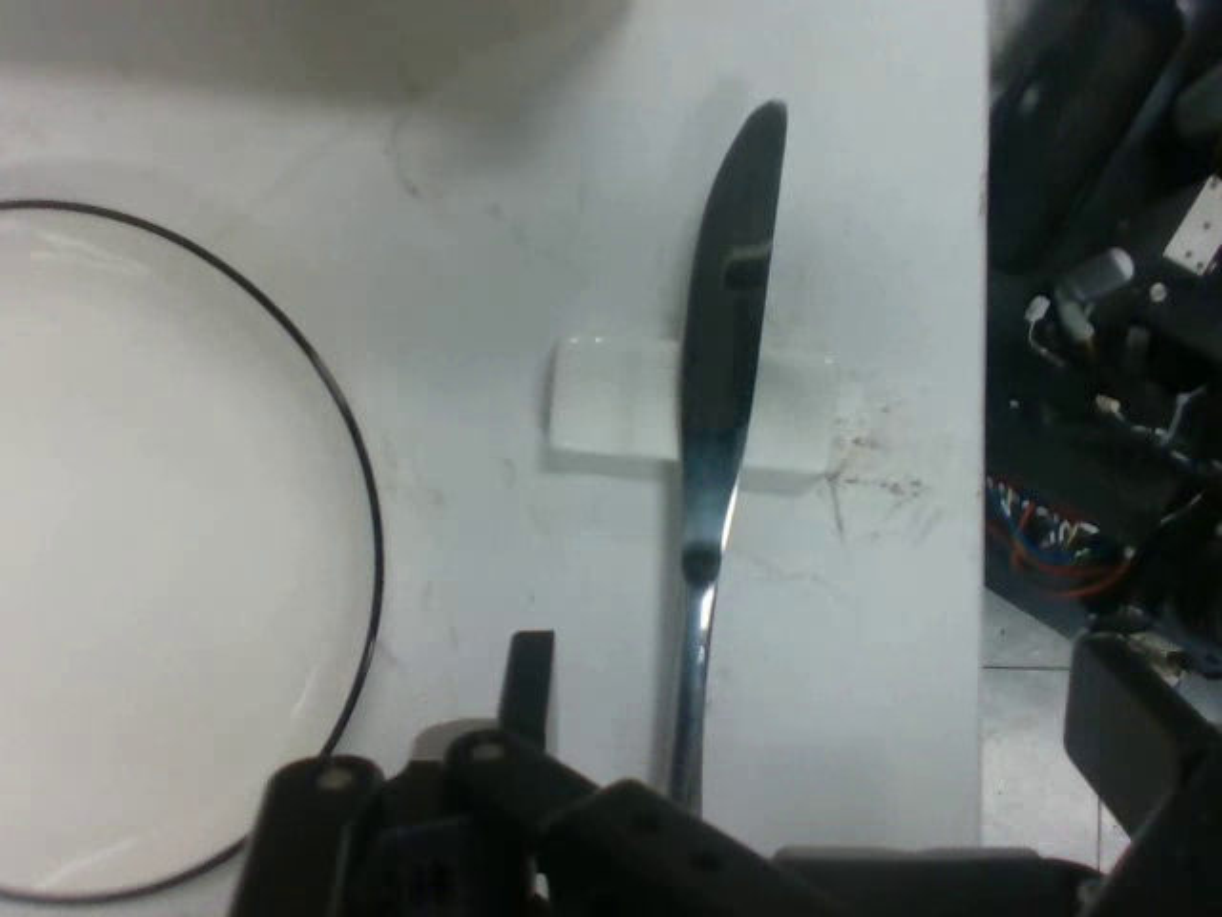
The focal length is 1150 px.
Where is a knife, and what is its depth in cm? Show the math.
Location: (724, 383)
Edge pixels: (678, 448), (744, 456)
Apparent span = √((744 − 678)² + (456 − 448)²) = 66 px
Physical span ≈ 1.8 cm
Depth = focal length × physical span / apparent span = 1150 × 1.8 / 66 = 31.4 cm
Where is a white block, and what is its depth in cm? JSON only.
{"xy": [615, 398], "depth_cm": 30.1}
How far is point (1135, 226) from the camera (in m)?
0.577
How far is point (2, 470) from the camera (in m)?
0.323
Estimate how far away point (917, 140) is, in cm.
30.1
